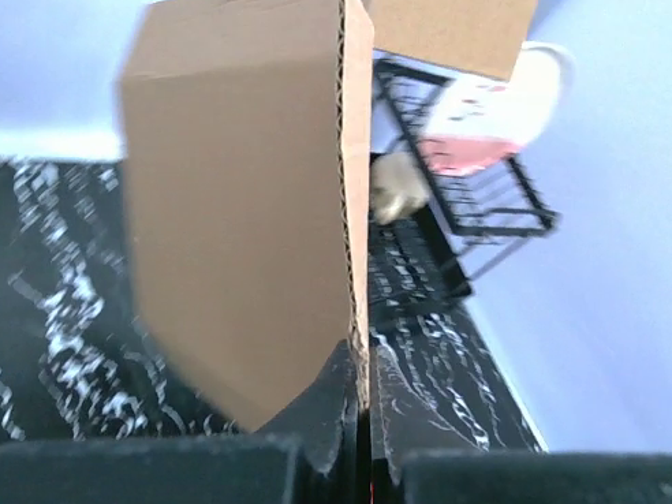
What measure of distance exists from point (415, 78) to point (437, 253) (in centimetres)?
29.1

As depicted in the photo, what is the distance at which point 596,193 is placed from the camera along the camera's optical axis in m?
0.773

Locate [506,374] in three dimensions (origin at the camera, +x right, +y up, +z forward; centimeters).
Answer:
(28.5, -20.6, 86.4)

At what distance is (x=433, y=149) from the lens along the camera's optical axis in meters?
0.666

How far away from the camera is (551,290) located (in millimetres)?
843

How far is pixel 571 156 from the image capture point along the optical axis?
31.38 inches

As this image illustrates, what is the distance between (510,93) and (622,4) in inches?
9.95

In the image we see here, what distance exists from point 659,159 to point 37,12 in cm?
75.1

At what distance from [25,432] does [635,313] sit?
768 millimetres

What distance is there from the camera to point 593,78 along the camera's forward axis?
760 millimetres

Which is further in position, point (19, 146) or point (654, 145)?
point (654, 145)

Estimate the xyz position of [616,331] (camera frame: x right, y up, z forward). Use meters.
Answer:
(0.424, -0.119, 0.768)

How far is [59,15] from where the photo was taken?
0.550 meters

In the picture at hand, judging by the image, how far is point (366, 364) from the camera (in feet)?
0.388

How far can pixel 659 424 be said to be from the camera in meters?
0.732

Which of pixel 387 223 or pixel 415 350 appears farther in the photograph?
pixel 387 223

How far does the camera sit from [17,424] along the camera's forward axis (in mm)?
495

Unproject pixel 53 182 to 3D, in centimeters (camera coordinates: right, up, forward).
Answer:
(-33.0, 8.1, 65.2)

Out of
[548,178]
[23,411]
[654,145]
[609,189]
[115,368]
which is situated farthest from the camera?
[548,178]

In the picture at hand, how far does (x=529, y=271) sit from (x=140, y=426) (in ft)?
2.075

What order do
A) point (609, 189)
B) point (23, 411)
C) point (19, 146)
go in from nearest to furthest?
1. point (23, 411)
2. point (19, 146)
3. point (609, 189)

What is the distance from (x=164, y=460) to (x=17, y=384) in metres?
0.570

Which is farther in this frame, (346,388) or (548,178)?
(548,178)
